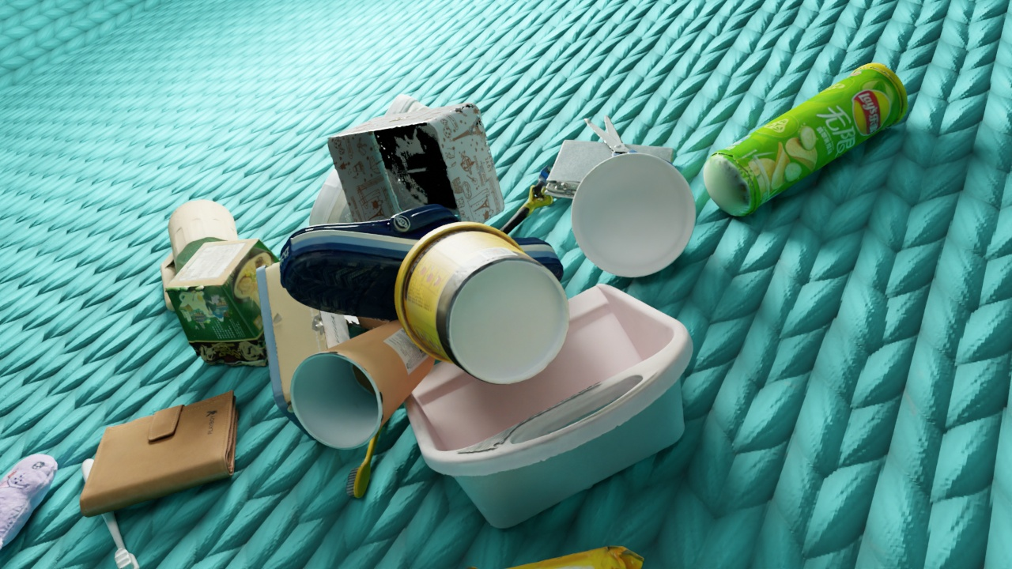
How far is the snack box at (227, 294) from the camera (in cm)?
79.4
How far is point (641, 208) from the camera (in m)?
0.688
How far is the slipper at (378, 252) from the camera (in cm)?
65.8
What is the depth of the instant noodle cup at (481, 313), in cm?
55.7
